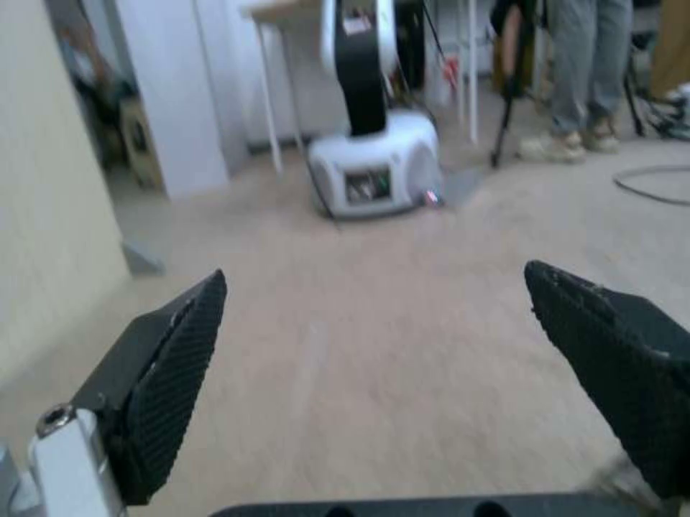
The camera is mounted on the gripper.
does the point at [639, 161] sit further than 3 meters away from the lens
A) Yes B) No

B

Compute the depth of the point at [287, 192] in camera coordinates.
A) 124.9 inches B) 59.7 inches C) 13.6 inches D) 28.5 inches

B

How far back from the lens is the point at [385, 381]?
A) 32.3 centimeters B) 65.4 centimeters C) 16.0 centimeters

B

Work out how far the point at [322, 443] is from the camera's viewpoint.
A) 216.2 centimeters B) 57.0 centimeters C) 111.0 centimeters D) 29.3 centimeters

B

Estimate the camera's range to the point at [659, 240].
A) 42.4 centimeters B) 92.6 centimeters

B

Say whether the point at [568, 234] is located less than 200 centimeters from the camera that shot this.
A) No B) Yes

B

